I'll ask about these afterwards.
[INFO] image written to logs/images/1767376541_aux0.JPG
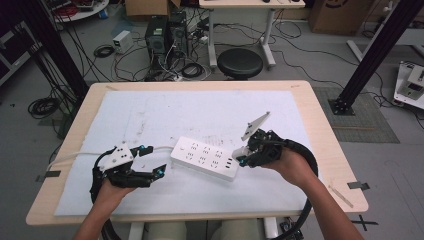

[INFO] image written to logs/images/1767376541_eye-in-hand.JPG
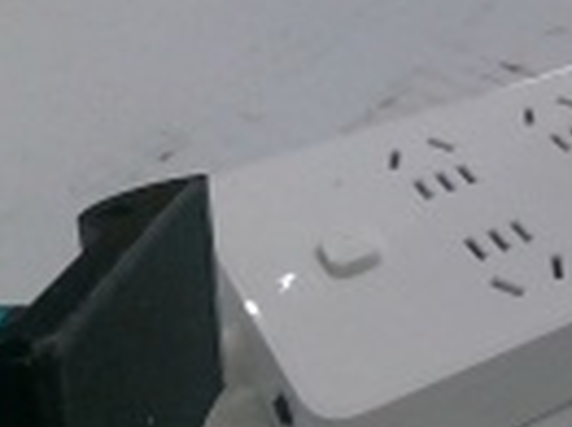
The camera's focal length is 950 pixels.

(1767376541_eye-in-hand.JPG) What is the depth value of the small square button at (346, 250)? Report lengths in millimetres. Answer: 216
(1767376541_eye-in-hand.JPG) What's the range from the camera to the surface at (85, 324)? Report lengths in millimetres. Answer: 78
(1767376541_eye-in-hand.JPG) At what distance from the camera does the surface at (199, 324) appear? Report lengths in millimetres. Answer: 107
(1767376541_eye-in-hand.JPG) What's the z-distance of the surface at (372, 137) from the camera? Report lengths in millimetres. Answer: 254
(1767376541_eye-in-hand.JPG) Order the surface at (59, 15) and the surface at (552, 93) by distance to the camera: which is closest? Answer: surface at (552, 93)
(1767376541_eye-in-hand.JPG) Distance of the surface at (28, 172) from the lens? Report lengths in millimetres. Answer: 306
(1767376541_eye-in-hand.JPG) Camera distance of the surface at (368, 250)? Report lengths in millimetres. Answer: 216
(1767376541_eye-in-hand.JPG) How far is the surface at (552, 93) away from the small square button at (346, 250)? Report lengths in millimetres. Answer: 89
